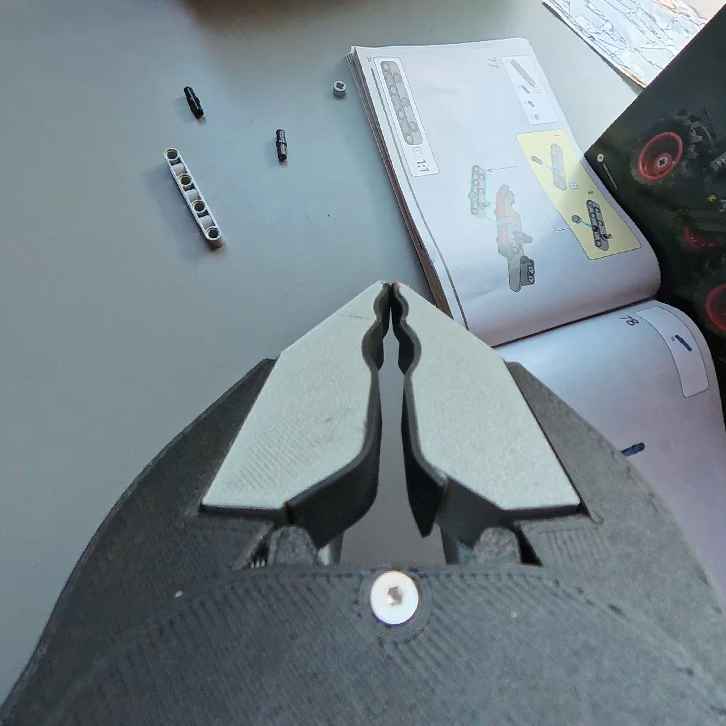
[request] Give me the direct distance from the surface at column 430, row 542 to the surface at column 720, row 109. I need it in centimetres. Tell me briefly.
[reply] Just about 23.1 centimetres.
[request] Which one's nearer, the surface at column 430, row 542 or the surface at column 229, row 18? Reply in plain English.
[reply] The surface at column 430, row 542, by the look of it.
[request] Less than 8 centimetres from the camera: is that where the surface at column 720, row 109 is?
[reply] no
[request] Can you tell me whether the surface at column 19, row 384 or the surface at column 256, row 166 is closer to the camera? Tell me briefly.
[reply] The surface at column 19, row 384.
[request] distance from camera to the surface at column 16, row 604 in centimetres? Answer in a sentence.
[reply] Its depth is about 16.9 centimetres.
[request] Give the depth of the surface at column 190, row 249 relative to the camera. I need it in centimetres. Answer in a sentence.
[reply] I'd estimate 19.8 centimetres.
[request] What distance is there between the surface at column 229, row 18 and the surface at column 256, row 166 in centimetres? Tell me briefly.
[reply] Close to 10.1 centimetres.
